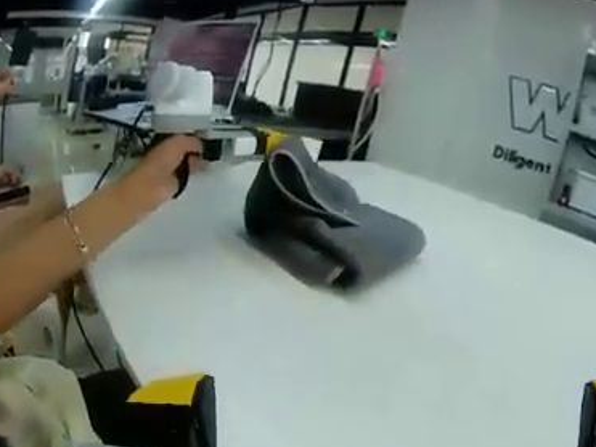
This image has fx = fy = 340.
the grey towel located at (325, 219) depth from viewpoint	0.4 m
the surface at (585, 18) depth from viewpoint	1.6 m
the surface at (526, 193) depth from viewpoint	2.3 m
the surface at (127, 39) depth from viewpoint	4.6 m
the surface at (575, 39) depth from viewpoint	1.7 m
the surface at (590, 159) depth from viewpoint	1.8 m
